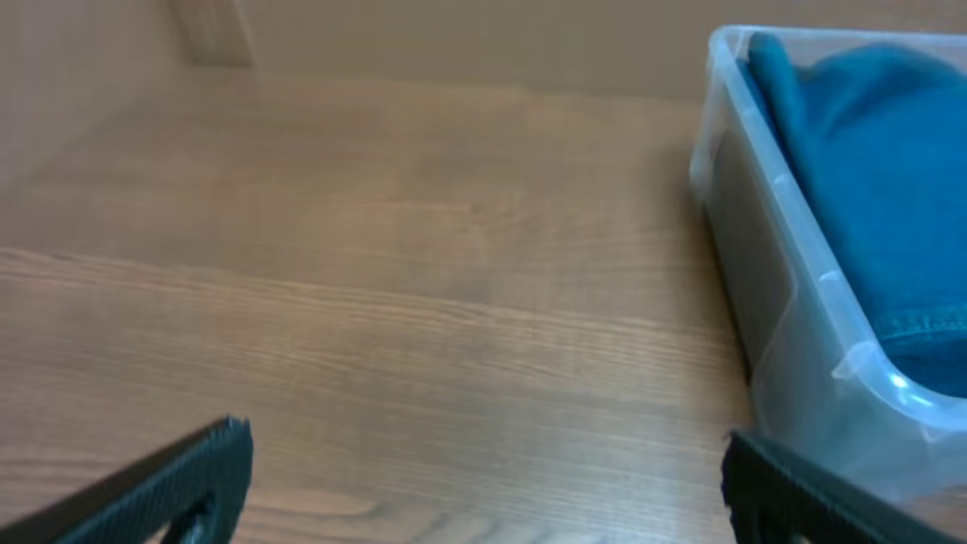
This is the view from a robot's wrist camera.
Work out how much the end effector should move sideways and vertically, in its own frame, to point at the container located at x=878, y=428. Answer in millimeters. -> 180 millimeters to the right; 89 millimeters down
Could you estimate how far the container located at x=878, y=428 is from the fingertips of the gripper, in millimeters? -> about 223 millimeters
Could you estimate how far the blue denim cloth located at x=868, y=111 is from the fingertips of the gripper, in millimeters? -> about 427 millimeters
